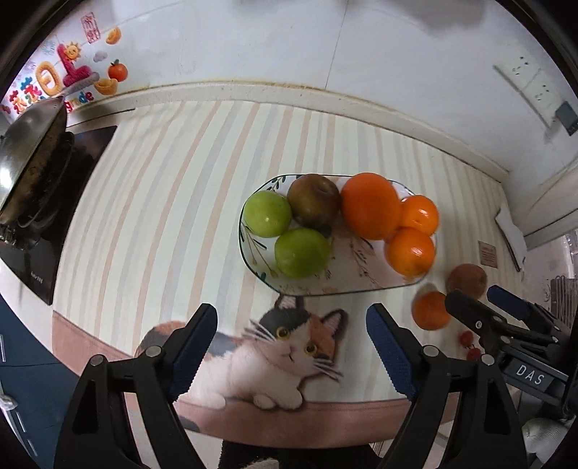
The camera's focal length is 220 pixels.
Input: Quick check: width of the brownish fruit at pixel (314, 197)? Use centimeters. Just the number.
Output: 6
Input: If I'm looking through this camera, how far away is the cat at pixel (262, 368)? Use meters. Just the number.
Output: 0.24
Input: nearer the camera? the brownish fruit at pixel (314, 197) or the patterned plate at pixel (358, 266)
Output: brownish fruit
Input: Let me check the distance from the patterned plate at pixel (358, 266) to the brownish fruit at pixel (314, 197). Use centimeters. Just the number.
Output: 11
